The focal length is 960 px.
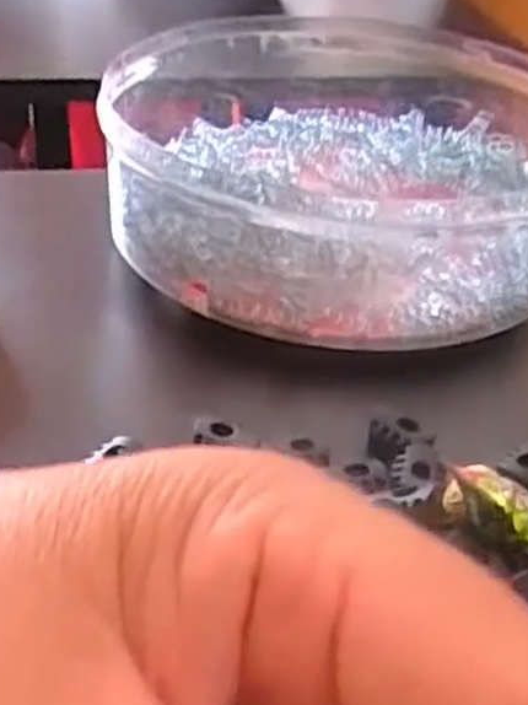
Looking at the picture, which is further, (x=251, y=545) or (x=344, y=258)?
(x=344, y=258)

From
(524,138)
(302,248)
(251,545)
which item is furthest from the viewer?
(524,138)

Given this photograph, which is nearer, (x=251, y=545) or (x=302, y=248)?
(x=251, y=545)

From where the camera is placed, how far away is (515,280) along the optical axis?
1.176 feet

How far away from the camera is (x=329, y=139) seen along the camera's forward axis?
461mm

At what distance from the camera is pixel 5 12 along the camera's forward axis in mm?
732

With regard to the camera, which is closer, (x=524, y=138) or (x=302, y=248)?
(x=302, y=248)

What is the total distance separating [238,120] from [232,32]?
39 millimetres

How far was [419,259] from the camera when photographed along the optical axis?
37.1 cm

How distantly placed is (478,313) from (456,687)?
27.1 cm

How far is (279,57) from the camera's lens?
474 mm

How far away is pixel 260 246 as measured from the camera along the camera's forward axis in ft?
1.160

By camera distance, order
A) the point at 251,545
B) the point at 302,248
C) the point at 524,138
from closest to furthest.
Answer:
1. the point at 251,545
2. the point at 302,248
3. the point at 524,138

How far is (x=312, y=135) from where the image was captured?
462 mm

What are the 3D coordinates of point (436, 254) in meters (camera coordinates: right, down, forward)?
(0.065, -0.036, 0.369)

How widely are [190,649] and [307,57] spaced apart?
1.359ft

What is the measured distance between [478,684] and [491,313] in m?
0.274

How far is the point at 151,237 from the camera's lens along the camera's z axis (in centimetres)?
36.1

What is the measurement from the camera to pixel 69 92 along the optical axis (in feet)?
1.900

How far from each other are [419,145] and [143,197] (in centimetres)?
15.2

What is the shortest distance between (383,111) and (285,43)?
0.055 m

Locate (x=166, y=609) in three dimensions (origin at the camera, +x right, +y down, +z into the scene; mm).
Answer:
(-10, 26, 96)

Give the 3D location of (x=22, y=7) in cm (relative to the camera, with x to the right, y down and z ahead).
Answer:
(-17.5, -24.7, 72.2)
